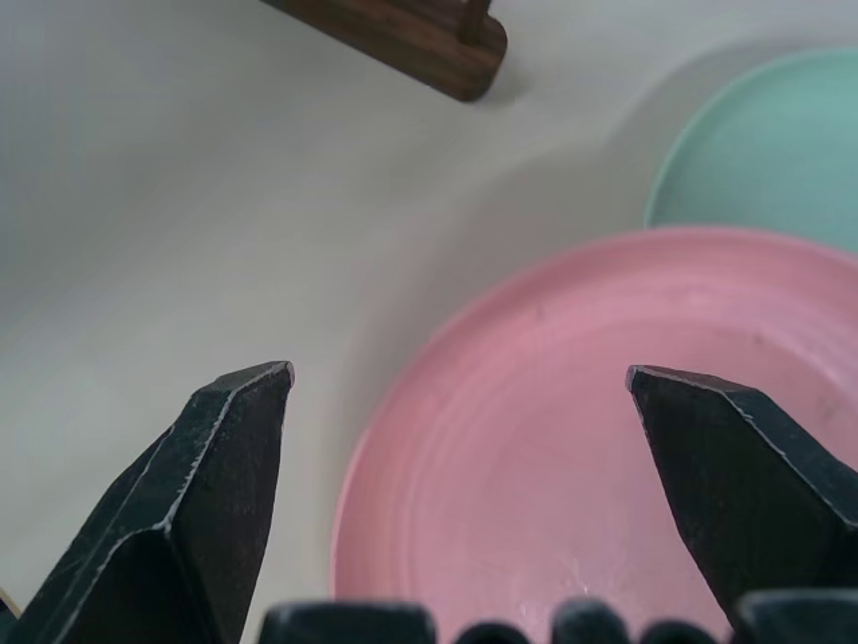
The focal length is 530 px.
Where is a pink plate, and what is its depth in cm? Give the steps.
Pixel: (502, 497)
Edges: (595, 244), (595, 596)
Size in pixels = 596 - 244 = 352 px
True size ≈ 11.4 cm
Depth = focal length * true size / size in pixels = 530 * 11.4 / 352 = 17.2 cm
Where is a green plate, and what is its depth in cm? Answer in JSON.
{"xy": [767, 154], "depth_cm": 20.0}
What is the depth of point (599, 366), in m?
0.17
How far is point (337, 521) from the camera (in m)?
0.16
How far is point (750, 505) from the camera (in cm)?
7.0
